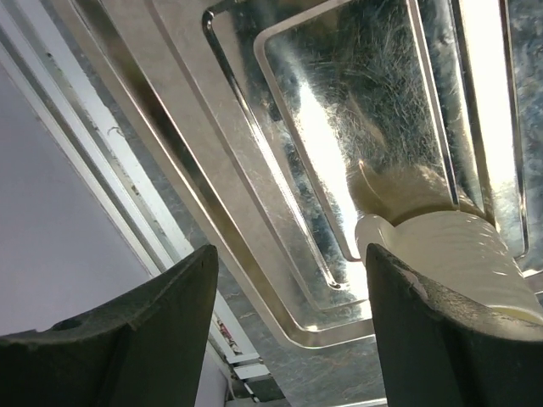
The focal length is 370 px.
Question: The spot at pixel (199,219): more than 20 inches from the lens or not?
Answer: no

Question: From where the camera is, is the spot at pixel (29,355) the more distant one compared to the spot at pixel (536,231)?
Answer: no

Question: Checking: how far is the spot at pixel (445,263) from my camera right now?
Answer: 8 inches

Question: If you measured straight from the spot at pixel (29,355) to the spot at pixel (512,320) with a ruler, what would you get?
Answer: 3 inches

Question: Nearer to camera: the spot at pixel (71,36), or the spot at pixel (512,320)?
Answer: the spot at pixel (512,320)

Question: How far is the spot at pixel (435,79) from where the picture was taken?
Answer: 8 inches

